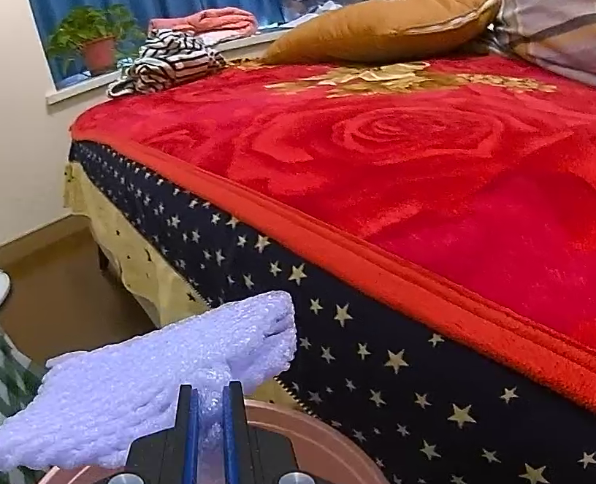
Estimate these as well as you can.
What's the depth of the spot at pixel x=192, y=249 in this frame?
365 millimetres
What's the depth of the spot at pixel x=360, y=305 in this frame?
211 millimetres
What's the depth of the spot at pixel x=154, y=105 in this frame?
665 millimetres
What's the depth of the spot at pixel x=55, y=244 in this frame?
1408 millimetres
What's the depth of the spot at pixel x=563, y=259 in this frame?
177 millimetres
